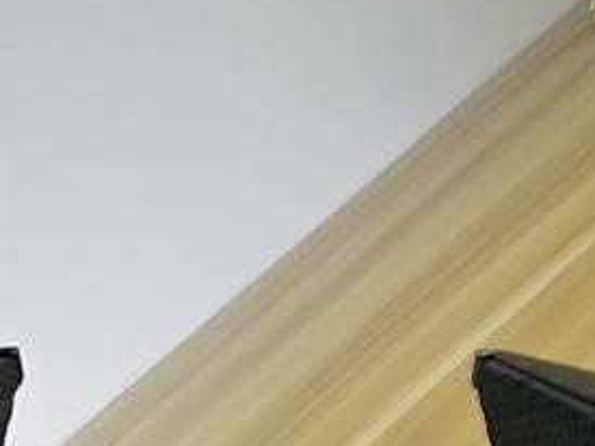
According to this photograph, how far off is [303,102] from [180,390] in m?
0.32

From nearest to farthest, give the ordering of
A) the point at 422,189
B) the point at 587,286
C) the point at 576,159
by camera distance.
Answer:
the point at 587,286 → the point at 576,159 → the point at 422,189

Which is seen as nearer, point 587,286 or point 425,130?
point 587,286

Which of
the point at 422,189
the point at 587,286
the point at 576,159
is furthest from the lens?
the point at 422,189

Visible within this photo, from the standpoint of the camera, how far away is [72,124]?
61.8 centimetres

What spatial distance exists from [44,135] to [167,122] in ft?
0.39

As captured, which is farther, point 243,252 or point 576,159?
point 243,252

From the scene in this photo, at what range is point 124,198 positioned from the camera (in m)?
0.63

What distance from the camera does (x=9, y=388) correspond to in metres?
0.09

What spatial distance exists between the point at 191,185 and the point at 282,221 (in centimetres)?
10.2

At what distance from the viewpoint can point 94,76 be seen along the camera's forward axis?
0.62 meters

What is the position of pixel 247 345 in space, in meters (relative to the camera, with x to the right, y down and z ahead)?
(-0.042, 0.103, 0.542)

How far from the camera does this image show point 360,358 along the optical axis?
391 millimetres

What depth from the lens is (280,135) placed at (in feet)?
2.24

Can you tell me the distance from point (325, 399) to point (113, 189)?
0.35m

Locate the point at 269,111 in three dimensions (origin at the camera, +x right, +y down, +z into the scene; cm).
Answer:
(-3.0, -11.2, 68.0)

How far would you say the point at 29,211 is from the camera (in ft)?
1.98

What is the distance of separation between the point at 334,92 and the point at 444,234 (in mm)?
270

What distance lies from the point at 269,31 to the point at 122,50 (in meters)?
0.15

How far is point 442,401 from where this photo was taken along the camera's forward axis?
0.984ft

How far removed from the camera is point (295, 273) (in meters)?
0.63

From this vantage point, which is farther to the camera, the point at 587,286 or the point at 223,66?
the point at 223,66

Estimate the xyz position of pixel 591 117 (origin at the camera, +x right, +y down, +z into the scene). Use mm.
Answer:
(207, -72, 501)
